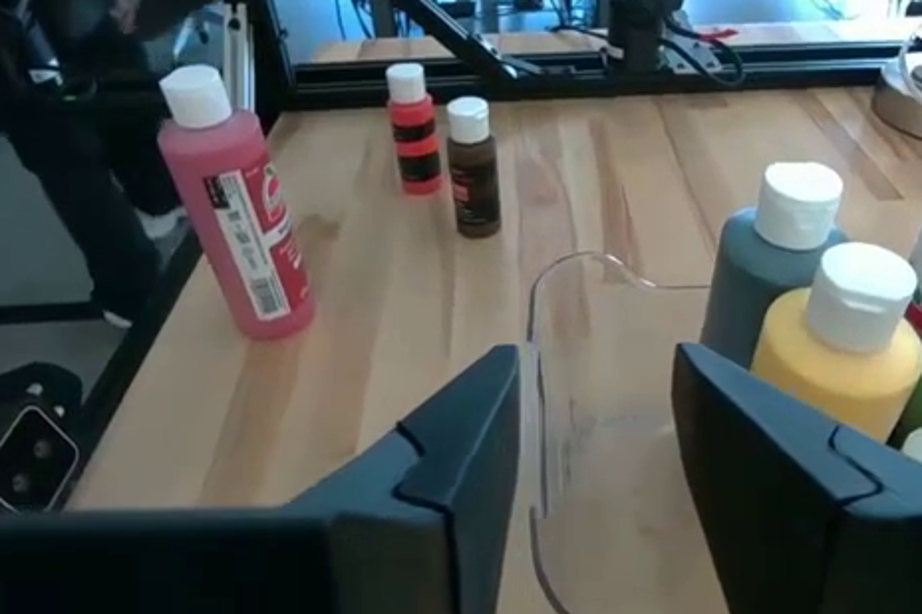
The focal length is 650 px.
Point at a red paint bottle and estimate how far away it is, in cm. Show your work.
Position in the image: (414, 122)
Endpoints: (403, 65), (426, 194)
Size in the image = √((426 - 403)² + (194 - 65)²) = 131 px
Physical size ≈ 10.1 cm
Distance = focal length × physical size / size in the image = 650 × 10.1 / 131 = 50.1 cm
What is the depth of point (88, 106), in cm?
65.4
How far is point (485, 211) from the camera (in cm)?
46.4
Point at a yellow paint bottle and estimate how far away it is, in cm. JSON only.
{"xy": [841, 348], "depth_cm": 19.5}
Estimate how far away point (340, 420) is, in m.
0.354
